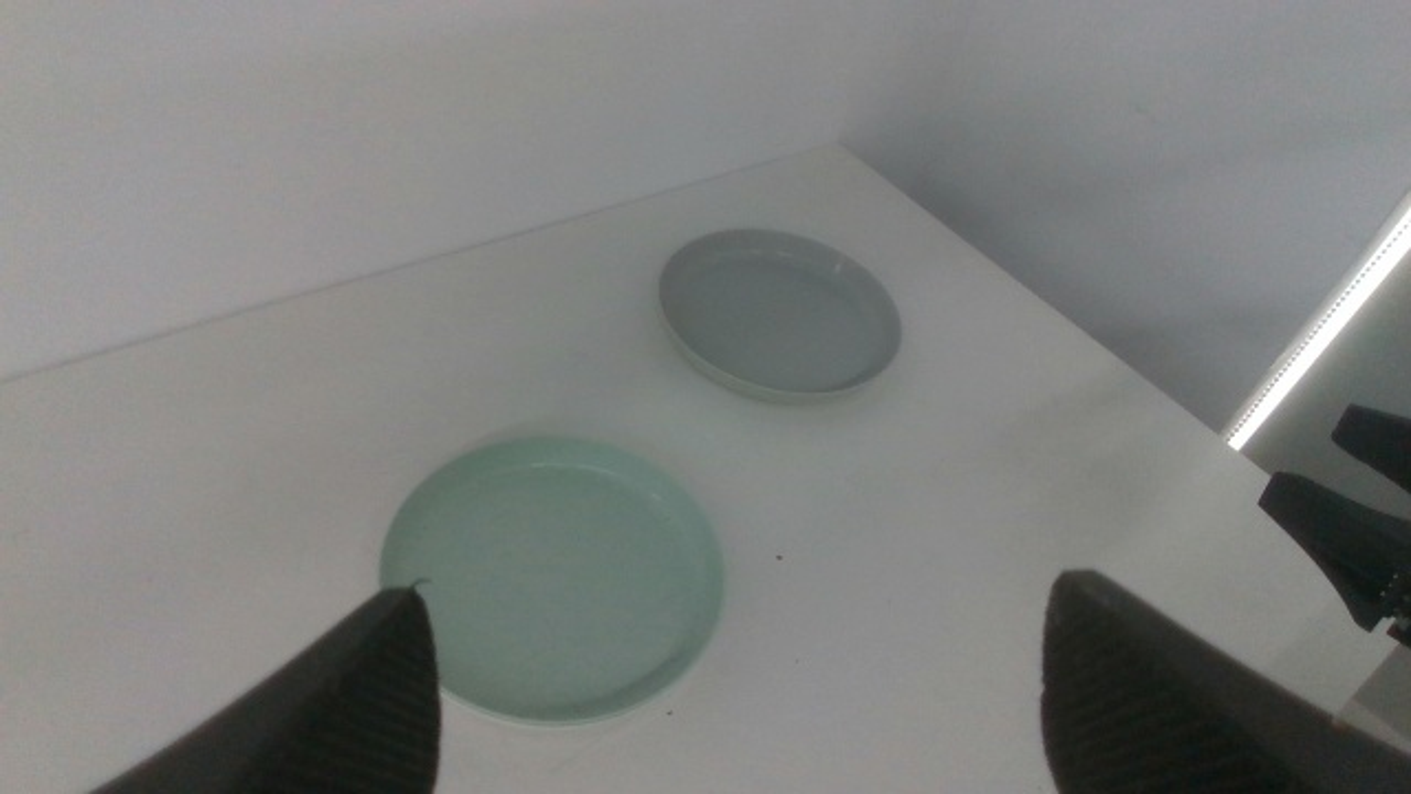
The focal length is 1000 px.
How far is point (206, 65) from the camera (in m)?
0.549
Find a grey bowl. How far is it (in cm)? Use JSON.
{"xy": [781, 314], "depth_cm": 73.9}
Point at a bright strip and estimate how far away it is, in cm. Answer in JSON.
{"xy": [1323, 331], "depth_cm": 76.1}
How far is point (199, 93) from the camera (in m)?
0.557
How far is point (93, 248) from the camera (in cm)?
57.8
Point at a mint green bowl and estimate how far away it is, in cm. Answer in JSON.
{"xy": [552, 576], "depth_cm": 55.9}
